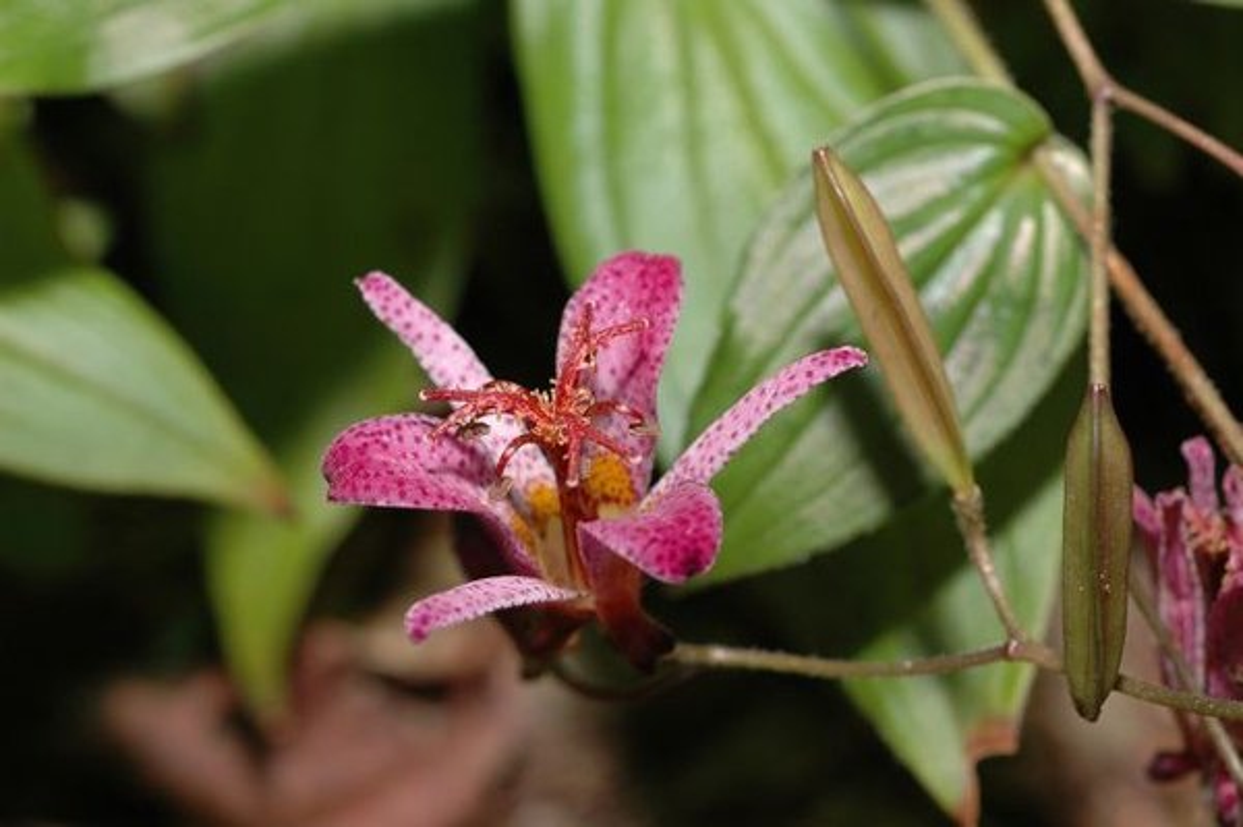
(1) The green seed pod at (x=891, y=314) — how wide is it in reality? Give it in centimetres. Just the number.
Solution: 0.4
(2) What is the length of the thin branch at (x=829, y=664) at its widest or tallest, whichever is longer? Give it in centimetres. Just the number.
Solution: 2.5
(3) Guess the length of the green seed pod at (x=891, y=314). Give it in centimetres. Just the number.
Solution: 2.7
